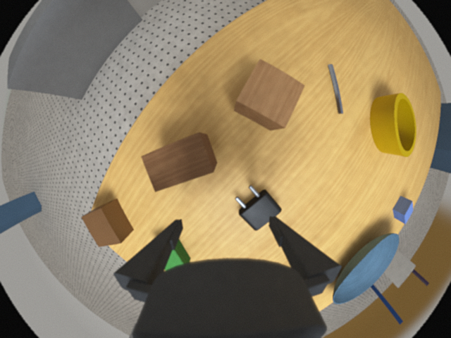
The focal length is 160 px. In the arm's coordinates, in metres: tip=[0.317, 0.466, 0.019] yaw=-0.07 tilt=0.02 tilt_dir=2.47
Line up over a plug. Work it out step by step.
Plug: at (258, 208)
Going straight down, the gripper lands at: (225, 202)
Offset right in the image: about 0.035 m
Offset up in the image: about -0.003 m
Image right, in the arm's axes = (cos(yaw), sin(yaw)) = (cos(-0.07), sin(-0.07)) = (0.998, -0.070)
Image up, in the arm's axes = (-sin(yaw), cos(yaw)) = (0.070, 0.998)
Move = offset right * image right + offset up * image up = 0.035 * (0.998, -0.070) + (-0.003) * (0.070, 0.998) = (0.035, -0.005) m
Goal = tip + move = (0.317, 0.466) + (0.035, -0.005) = (0.352, 0.461) m
Length of the move = sqrt(0.035^2 + (-0.005)^2) = 0.035 m
Lined up before moving (within 0.02 m)? 0.035 >= 0.02, so no
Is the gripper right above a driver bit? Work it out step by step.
Driver bit: at (335, 89)
Going straight down, the gripper lands at: (225, 202)
Offset right in the image: about 0.140 m
Offset up in the image: about 0.137 m
Image right, in the arm's axes = (cos(yaw), sin(yaw)) = (cos(-0.07), sin(-0.07)) = (0.998, -0.070)
Image up, in the arm's axes = (-sin(yaw), cos(yaw)) = (0.070, 0.998)
Move = offset right * image right + offset up * image up = 0.140 * (0.998, -0.070) + 0.137 * (0.070, 0.998) = (0.149, 0.127) m
Goal = tip + move = (0.317, 0.466) + (0.149, 0.127) = (0.466, 0.593) m
Length of the move = sqrt(0.149^2 + 0.127^2) = 0.196 m
Lined up (within 0.02 m)? 0.196 >= 0.02, so no
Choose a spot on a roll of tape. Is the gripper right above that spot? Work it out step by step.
Roll of tape: at (388, 124)
Going straight down, the gripper lands at: (225, 202)
Offset right in the image: about 0.216 m
Offset up in the image: about 0.098 m
Image right, in the arm's axes = (cos(yaw), sin(yaw)) = (cos(-0.07), sin(-0.07)) = (0.998, -0.070)
Image up, in the arm's axes = (-sin(yaw), cos(yaw)) = (0.070, 0.998)
Move = offset right * image right + offset up * image up = 0.216 * (0.998, -0.070) + 0.098 * (0.070, 0.998) = (0.222, 0.083) m
Goal = tip + move = (0.317, 0.466) + (0.222, 0.083) = (0.539, 0.549) m
Length of the move = sqrt(0.222^2 + 0.083^2) = 0.237 m
Lined up (within 0.02 m)? 0.237 >= 0.02, so no
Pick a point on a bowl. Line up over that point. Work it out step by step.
Bowl: at (365, 267)
Going straight down, the gripper lands at: (225, 202)
Offset right in the image: about 0.319 m
Offset up in the image: about -0.201 m
Image right, in the arm's axes = (cos(yaw), sin(yaw)) = (cos(-0.07), sin(-0.07)) = (0.998, -0.070)
Image up, in the arm's axes = (-sin(yaw), cos(yaw)) = (0.070, 0.998)
Move = offset right * image right + offset up * image up = 0.319 * (0.998, -0.070) + (-0.201) * (0.070, 0.998) = (0.304, -0.223) m
Goal = tip + move = (0.317, 0.466) + (0.304, -0.223) = (0.621, 0.243) m
Length of the move = sqrt(0.304^2 + (-0.223)^2) = 0.377 m
Lined up before moving (within 0.02 m)? 0.377 >= 0.02, so no
